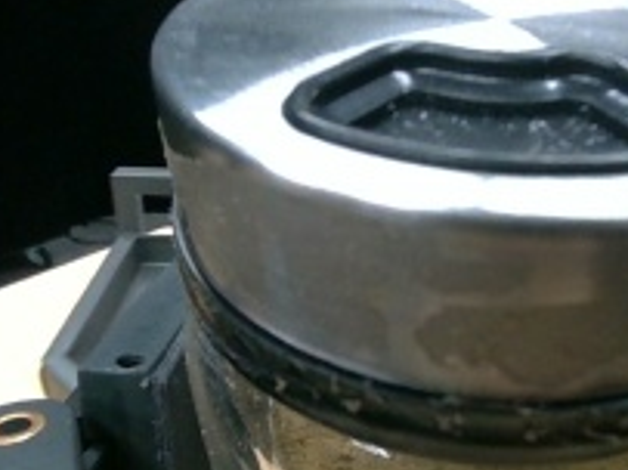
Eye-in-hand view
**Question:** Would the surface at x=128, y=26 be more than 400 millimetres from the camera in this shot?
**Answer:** yes

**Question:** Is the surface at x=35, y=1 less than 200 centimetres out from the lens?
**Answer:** yes

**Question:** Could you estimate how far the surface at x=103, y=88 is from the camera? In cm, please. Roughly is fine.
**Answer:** 91 centimetres

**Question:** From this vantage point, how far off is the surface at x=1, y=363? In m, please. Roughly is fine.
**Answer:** 0.47 metres

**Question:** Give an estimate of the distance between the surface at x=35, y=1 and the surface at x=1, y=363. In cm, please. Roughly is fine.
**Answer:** 54 centimetres

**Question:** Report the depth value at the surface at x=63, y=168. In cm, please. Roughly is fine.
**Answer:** 90 centimetres

